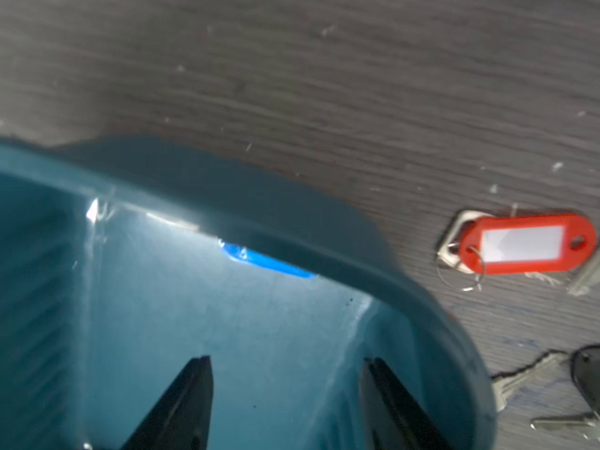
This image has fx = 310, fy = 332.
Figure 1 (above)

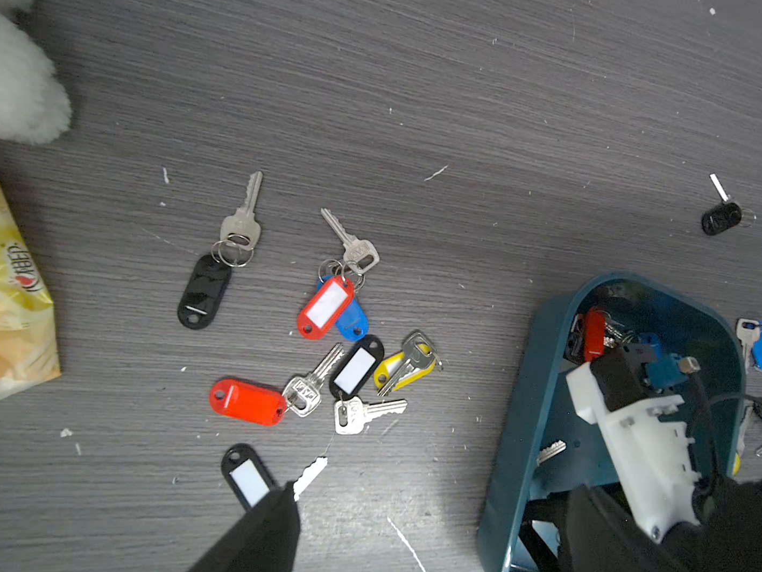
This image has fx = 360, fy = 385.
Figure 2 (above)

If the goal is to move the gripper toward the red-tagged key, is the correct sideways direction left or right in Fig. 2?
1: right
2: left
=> 2
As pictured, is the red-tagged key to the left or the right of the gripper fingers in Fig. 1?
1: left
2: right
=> 2
